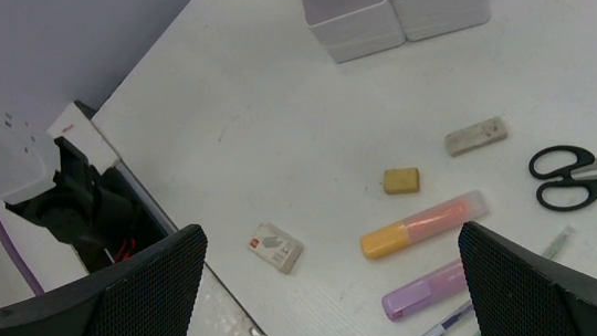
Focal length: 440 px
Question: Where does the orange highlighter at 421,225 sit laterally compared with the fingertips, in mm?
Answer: It comes to 78 millimetres right.

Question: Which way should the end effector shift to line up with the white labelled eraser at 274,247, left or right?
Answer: Pretty sure it's left.

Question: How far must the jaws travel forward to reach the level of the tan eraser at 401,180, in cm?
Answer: Around 17.7 centimetres to go.

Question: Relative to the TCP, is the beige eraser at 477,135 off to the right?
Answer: yes

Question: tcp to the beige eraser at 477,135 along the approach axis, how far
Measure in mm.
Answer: Close to 203 millimetres.

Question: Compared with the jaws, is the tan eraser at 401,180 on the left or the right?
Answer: Right, judging by the image.

